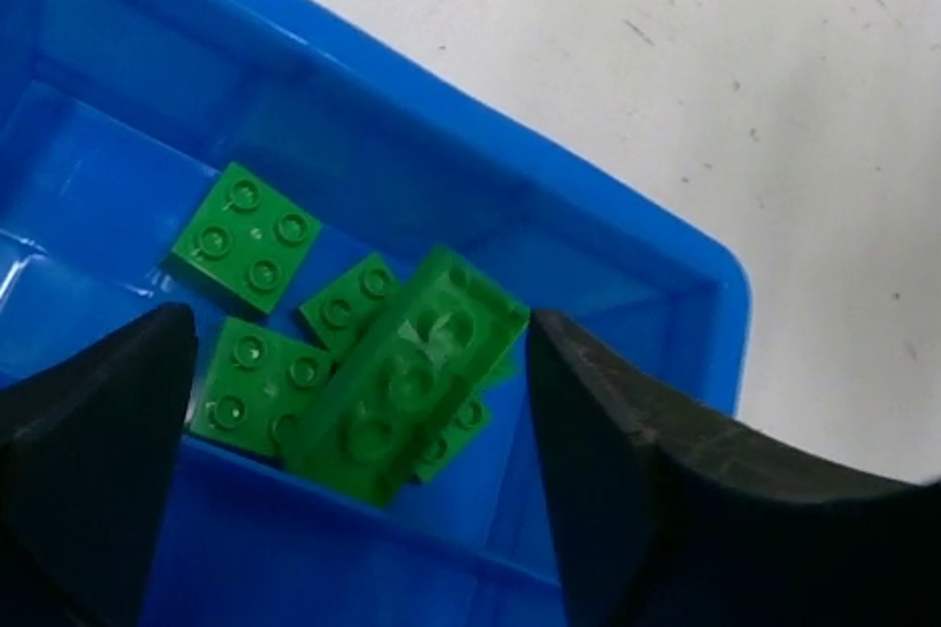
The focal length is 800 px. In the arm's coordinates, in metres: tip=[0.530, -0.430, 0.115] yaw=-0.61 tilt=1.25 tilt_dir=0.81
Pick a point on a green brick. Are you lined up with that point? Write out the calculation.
Green brick: at (245, 239)
Where the gripper would land, going straight down: (256, 377)
Offset right in the picture ≈ -0.005 m
Offset up in the picture ≈ 0.037 m
Picture right, in the arm's axes = (cos(yaw), sin(yaw)) = (cos(-0.61), sin(-0.61)) = (0.820, -0.573)
Picture up, in the arm's axes = (-sin(yaw), cos(yaw)) = (0.573, 0.820)
Move = offset right * picture right + offset up * picture up = -0.005 * (0.820, -0.573) + 0.037 * (0.573, 0.820) = (0.017, 0.033) m
New position = tip + move = (0.530, -0.430) + (0.017, 0.033) = (0.547, -0.397) m
Length of the move = sqrt(0.017^2 + 0.033^2) = 0.037 m
Lined up (within 0.02 m)? 0.037 >= 0.02, so no
